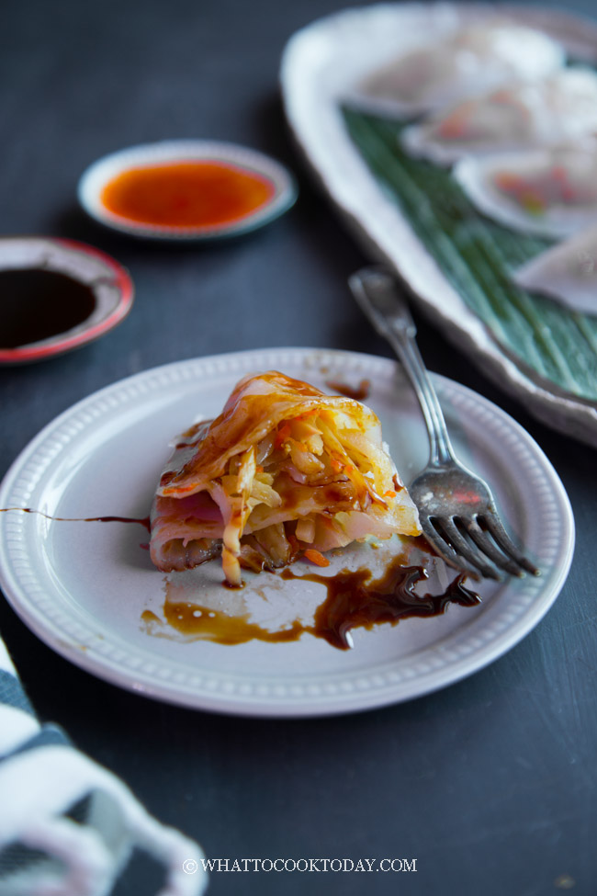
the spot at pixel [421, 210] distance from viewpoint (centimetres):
50
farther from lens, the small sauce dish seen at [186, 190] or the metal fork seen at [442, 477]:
small sauce dish
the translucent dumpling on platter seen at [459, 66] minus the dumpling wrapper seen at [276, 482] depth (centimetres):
25
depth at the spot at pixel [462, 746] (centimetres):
30
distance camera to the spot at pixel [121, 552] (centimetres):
33
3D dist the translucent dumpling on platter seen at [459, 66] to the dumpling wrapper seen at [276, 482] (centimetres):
33
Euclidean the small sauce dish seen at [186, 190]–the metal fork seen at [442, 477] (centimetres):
21
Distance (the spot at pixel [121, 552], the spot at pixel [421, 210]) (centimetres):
23
